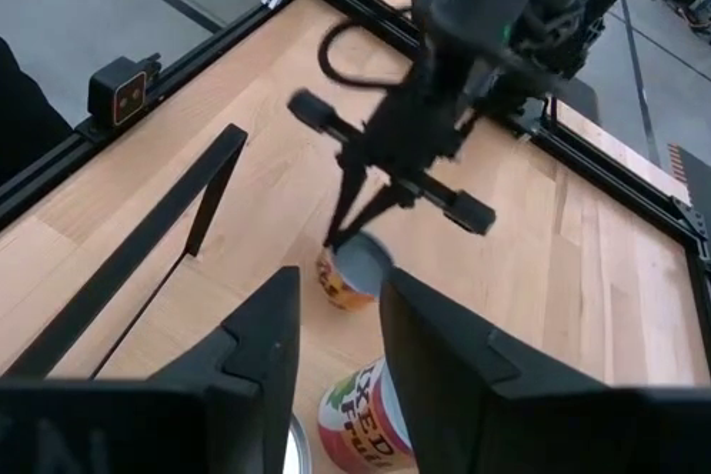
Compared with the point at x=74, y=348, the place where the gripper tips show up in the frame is higher.
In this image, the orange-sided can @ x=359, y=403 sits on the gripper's right.
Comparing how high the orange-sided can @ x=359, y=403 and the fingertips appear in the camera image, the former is lower.
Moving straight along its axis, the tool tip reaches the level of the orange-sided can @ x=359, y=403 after 11 centimetres.
